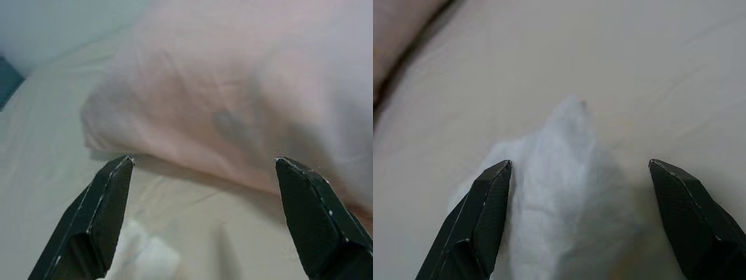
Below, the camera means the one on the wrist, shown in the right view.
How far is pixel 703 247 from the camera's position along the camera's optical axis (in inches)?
2.73

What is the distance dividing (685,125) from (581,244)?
0.07 meters

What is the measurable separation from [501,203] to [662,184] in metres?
0.06

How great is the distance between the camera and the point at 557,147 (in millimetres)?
97

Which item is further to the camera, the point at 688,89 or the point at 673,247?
the point at 688,89

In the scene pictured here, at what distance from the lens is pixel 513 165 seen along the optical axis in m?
0.11

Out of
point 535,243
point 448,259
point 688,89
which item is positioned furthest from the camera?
point 688,89

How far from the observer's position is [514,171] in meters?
0.11

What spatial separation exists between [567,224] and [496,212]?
2.6 centimetres

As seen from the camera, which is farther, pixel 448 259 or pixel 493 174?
pixel 493 174

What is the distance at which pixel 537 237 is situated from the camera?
8.3cm

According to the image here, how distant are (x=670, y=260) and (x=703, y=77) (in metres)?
0.09

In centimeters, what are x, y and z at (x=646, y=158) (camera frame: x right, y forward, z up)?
(3.8, 10.4, -1.0)

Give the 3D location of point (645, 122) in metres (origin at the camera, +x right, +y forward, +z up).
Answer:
(0.042, 0.115, 0.006)

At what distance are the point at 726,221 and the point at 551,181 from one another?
0.06m

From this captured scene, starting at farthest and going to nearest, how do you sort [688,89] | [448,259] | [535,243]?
[688,89], [535,243], [448,259]

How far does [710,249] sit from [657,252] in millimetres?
22

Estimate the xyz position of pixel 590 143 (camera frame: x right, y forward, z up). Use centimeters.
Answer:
(1.2, 9.6, -0.3)

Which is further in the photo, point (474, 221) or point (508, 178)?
point (508, 178)

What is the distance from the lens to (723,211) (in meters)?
0.07

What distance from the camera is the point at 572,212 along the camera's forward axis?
0.08m

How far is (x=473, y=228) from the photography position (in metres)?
0.07

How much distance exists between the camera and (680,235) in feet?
0.26
